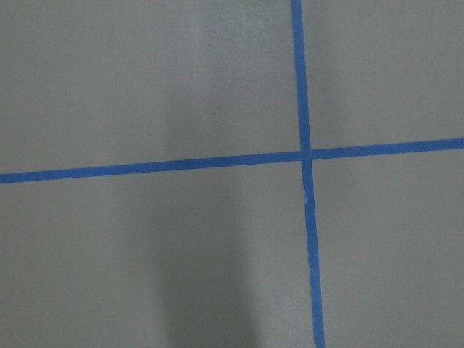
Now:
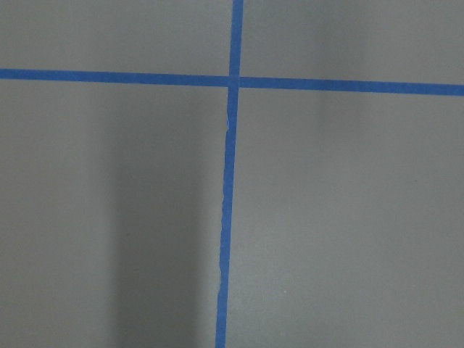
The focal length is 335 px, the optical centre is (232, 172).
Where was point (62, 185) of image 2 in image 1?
[146, 275]
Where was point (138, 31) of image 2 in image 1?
[208, 119]
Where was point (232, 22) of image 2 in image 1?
[298, 100]
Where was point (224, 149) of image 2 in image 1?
[305, 222]
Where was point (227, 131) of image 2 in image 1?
[305, 204]
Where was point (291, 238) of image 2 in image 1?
[386, 305]
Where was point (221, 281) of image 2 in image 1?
out of view
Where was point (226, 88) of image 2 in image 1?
[299, 162]
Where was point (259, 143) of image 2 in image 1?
[340, 213]
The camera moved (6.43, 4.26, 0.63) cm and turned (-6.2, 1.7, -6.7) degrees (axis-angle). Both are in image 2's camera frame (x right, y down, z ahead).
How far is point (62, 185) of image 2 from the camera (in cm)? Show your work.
Same point in image 1: (146, 275)
Lens distortion: small
Without the rotation = (146, 275) rotated by (6.2, -1.7, 6.7) degrees = (128, 226)
Shift in x = 128 - 62 = 66 px
Pixels from centre = 128 - 232 = -104 px
Depth = (focal length · move right - pixels from centre · move ahead) / shift = (335 · 6.43 - (-104) · 0.63) / 66 = (2154.05 - (-65.52)) / 66 = 2219.57 / 66 = 33.6 cm
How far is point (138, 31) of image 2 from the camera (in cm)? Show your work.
Same point in image 1: (208, 119)
Lens distortion: small
Without the rotation = (208, 119) rotated by (6.2, -1.7, 6.7) degrees = (206, 78)
Shift in x = 206 - 138 = 68 px
Pixels from centre = 206 - 232 = -26 px
Depth = (focal length · move right - pixels from centre · move ahead) / shift = (335 · 6.43 - (-26) · 0.63) / 68 = (2154.05 - (-16.38)) / 68 = 2170.43 / 68 = 31.9 cm
